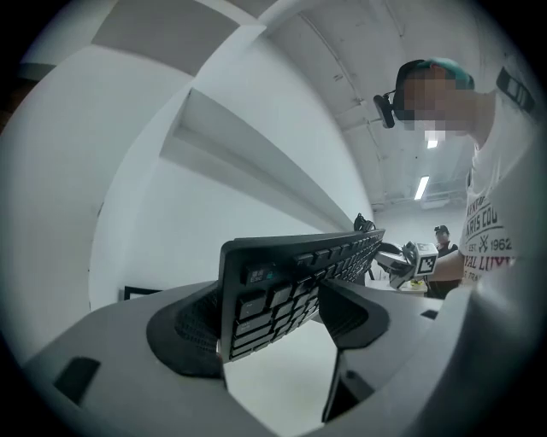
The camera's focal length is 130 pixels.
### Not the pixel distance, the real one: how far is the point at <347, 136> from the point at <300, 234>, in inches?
Straight line: 81.6 inches.

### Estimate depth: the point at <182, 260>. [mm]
Estimated at 320 millimetres.

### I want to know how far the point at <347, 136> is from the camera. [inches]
The point at <347, 136> sits about 69.8 inches away.

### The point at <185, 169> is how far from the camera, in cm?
Approximately 35.4 centimetres.

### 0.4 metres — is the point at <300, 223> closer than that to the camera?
No

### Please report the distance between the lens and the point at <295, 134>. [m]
Its depth is about 0.537 metres.

